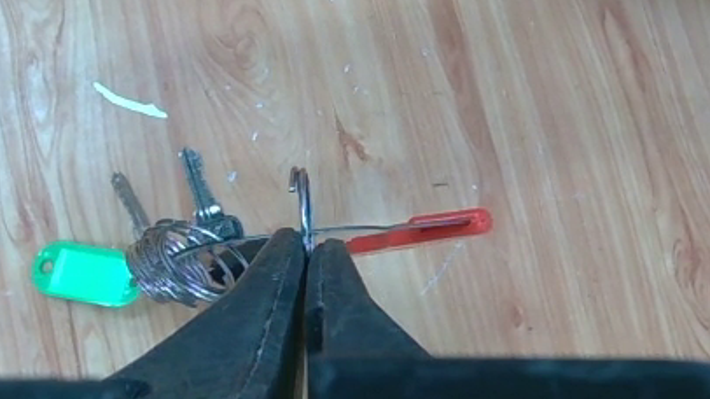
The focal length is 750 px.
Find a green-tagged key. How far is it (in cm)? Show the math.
Location: (81, 273)
Endpoints: (33, 265), (133, 281)
Size in the image = sqrt((133 - 33)^2 + (281 - 265)^2) = 101 px
True size: about 4.1 cm
Depth = focal length * true size / size in the image = 750 * 4.1 / 101 = 30.4 cm
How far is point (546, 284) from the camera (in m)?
0.36
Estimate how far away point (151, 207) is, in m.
0.32
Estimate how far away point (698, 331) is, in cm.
37.4
